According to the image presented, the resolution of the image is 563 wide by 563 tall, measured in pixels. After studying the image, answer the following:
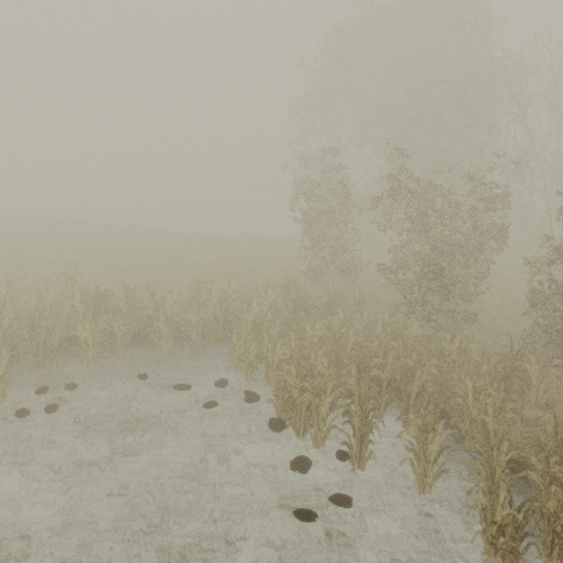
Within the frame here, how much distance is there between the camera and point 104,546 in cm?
780

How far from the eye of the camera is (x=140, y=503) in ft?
28.4

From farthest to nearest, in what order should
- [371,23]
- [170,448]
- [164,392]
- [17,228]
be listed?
[17,228]
[371,23]
[164,392]
[170,448]

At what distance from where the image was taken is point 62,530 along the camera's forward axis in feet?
26.3

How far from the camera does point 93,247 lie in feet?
78.7

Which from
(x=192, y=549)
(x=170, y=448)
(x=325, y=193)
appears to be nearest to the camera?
(x=192, y=549)

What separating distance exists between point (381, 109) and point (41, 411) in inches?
859

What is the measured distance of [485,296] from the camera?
1930 centimetres

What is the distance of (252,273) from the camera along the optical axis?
2119 cm

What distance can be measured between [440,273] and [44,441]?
1134cm

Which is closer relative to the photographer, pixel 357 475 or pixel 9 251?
pixel 357 475

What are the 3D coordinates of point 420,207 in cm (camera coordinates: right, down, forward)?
(491, -271, 1600)

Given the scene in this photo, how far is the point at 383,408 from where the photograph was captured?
37.4 feet

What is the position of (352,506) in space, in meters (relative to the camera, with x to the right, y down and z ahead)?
(1.22, 3.90, 8.70)

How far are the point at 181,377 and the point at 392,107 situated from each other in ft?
58.1

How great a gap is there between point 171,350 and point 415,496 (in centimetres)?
776

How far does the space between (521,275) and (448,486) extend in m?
16.6

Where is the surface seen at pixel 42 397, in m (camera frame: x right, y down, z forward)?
(-5.96, 2.79, 11.30)

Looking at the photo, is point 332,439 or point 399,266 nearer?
point 332,439

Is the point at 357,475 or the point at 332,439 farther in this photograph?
the point at 332,439

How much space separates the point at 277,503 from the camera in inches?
353
